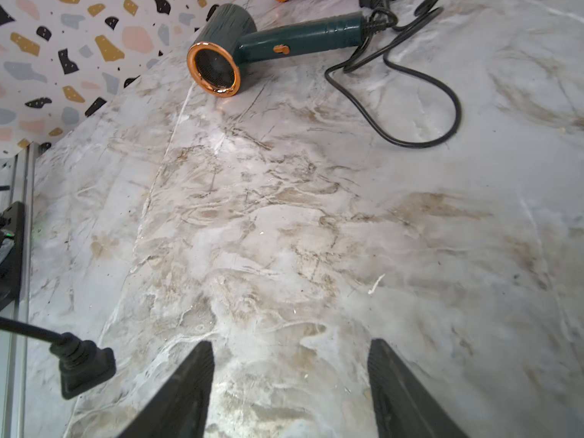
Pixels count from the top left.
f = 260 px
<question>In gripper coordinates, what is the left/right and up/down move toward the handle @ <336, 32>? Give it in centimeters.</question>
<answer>right 5.1 centimeters / up 12.5 centimeters</answer>
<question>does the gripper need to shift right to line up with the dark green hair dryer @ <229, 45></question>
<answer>nope</answer>
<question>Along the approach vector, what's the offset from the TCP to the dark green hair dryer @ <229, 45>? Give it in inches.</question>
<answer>roughly 12.8 inches</answer>
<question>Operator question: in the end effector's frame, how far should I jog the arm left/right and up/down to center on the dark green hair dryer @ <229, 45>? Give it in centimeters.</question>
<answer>left 8.5 centimeters / up 11.4 centimeters</answer>
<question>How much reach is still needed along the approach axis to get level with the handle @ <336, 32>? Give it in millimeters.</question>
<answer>roughly 300 millimeters</answer>
